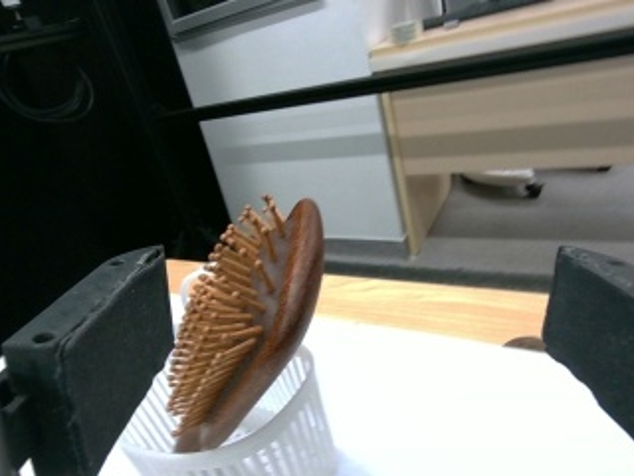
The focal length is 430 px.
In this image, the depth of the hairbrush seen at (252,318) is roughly 6.3 inches.
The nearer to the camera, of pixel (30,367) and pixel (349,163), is pixel (30,367).
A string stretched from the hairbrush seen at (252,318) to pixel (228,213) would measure 58.3 inches.
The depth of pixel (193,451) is 8.2 inches.
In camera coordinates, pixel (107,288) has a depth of 3.1 inches.
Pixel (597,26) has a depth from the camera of 37.9 inches.
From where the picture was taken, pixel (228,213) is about 63.2 inches away.
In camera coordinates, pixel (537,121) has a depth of 46.6 inches.
